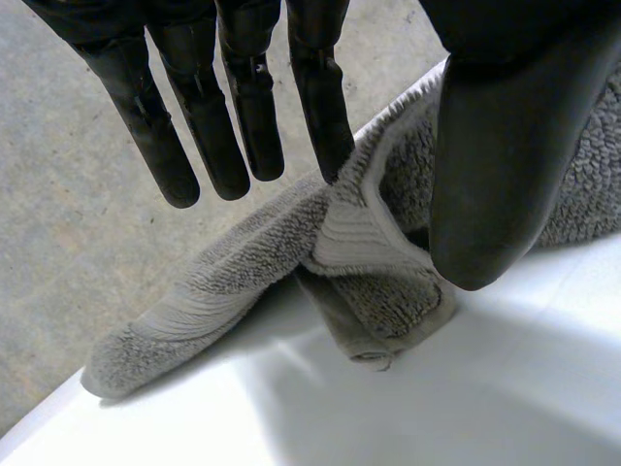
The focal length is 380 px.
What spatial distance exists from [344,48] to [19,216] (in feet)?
1.921

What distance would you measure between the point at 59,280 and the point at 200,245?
198 millimetres

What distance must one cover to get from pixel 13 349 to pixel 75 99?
354 millimetres

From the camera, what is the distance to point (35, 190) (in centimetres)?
51.5

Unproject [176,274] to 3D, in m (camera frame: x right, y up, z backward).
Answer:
(-0.210, -0.059, -0.591)

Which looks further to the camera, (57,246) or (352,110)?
(352,110)

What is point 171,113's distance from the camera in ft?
1.912

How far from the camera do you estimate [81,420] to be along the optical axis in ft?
1.041

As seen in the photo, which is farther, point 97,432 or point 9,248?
point 9,248

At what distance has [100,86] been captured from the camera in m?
0.542

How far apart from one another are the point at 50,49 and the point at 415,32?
24.94 inches

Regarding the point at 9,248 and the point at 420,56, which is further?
the point at 420,56

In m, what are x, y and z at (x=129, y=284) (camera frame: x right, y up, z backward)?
(-0.271, -0.073, -0.565)

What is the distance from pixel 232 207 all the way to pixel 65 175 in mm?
238

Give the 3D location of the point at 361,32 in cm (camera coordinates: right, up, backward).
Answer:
(9.4, 38.1, -70.9)

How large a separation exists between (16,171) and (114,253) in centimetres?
16.2

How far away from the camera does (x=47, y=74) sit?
20.31 inches

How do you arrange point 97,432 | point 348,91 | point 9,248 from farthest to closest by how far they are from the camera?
1. point 348,91
2. point 9,248
3. point 97,432

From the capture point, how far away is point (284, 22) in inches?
25.45

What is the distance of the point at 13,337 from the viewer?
510mm

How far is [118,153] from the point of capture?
1.820 ft

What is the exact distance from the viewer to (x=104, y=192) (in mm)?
549

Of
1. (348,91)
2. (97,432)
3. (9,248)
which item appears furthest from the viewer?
(348,91)
